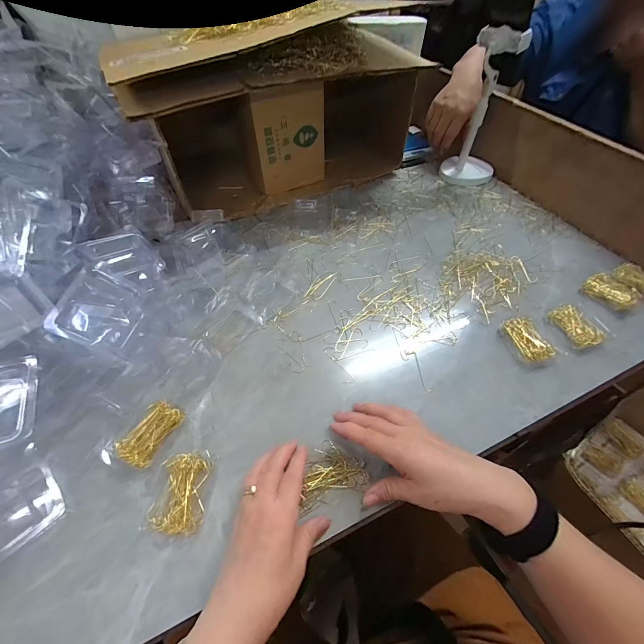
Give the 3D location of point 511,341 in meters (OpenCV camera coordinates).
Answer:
(0.274, 0.028, 0.459)

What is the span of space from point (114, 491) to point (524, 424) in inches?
18.70

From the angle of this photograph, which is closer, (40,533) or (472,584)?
(40,533)

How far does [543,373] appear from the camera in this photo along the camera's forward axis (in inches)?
17.02

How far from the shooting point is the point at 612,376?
17.39 inches

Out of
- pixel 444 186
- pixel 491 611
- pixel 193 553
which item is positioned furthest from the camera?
pixel 444 186

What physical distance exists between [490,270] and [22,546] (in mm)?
711

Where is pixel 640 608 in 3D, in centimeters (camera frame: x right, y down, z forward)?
(24.7, 22.3, 24.7)

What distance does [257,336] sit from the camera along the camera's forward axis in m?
0.464

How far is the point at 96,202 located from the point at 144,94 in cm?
18.6

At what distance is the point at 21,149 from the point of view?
449 mm

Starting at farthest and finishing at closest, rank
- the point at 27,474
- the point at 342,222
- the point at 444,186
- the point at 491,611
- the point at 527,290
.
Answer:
1. the point at 444,186
2. the point at 342,222
3. the point at 527,290
4. the point at 491,611
5. the point at 27,474

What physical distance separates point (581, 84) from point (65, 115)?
4.147ft

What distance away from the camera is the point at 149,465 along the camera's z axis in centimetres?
35.1

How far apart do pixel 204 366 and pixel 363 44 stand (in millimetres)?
605

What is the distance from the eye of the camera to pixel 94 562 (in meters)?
0.307

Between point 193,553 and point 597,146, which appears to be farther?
point 597,146

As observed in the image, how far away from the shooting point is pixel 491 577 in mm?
459

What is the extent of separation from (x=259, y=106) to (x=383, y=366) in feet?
1.684

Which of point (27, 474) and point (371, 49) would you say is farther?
point (371, 49)

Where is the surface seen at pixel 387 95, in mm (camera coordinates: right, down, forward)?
(138, -479, 673)

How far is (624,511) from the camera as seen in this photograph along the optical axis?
1.823ft

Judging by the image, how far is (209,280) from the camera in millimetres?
514
